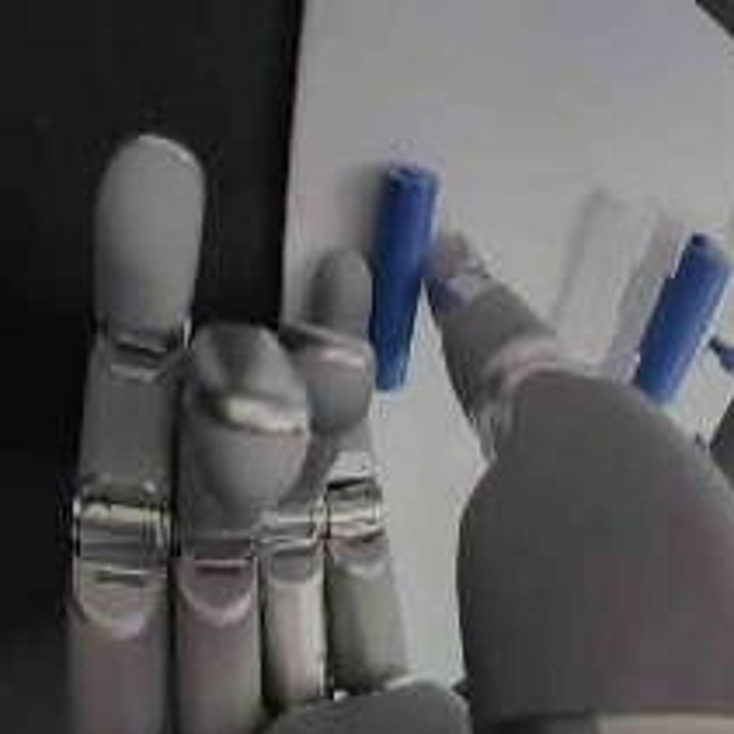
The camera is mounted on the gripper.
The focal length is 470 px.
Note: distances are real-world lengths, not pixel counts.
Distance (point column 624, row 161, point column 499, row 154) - 2.3 inches
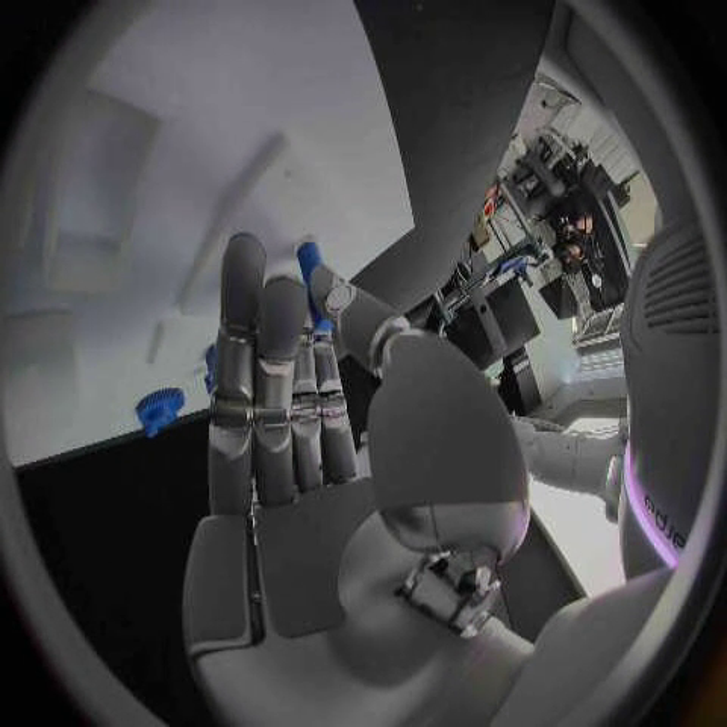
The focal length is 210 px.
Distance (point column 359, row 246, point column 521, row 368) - 124.1 inches
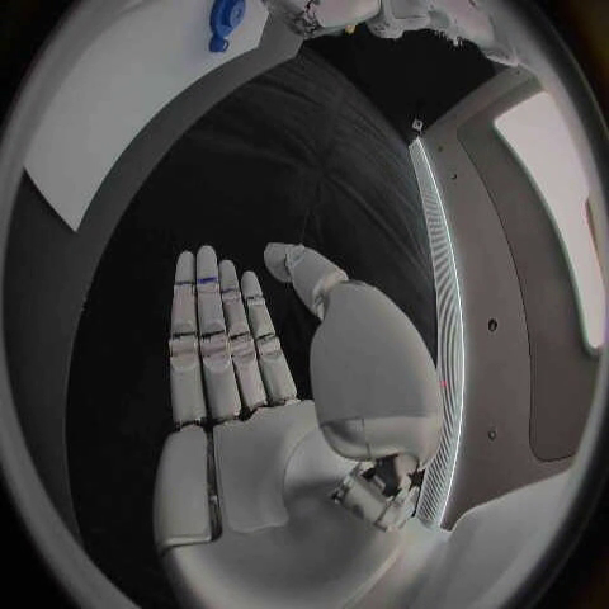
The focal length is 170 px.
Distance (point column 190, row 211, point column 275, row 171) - 15.3 inches
